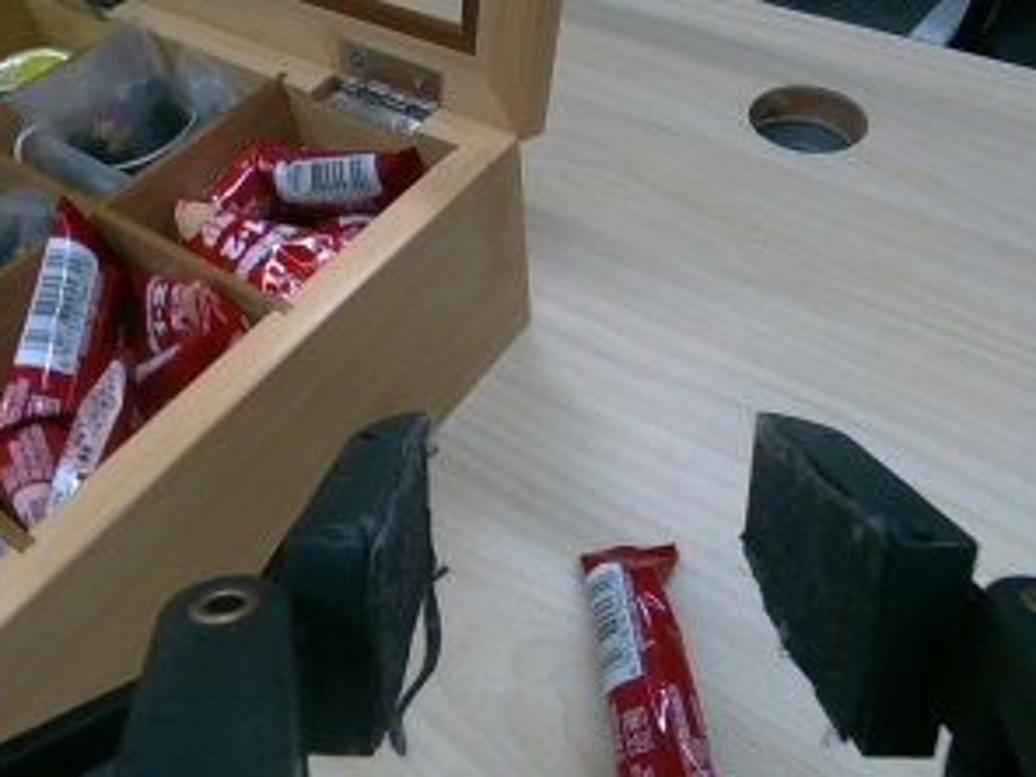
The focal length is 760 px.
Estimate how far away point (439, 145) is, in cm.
20.8
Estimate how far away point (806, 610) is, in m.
0.086
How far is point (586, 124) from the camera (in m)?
0.333
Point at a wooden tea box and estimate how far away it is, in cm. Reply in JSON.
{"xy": [379, 344], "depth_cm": 19.5}
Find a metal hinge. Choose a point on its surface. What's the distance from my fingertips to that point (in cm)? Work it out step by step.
Where the fingertips would meet: at (583, 463), depth ≈ 11.2 cm
Metal hinge: at (386, 89), depth ≈ 22.3 cm
Forward = object depth - fingertip depth = 22.3 - 11.2 = 11.1 cm
Right of the fingertips ≈ -4.9 cm
Down from the fingertips ≈ -10.3 cm
Total distance = √(forward² + right² + down²) = √(11.1² + (-4.9)² + (-10.3)²) = 15.9 cm
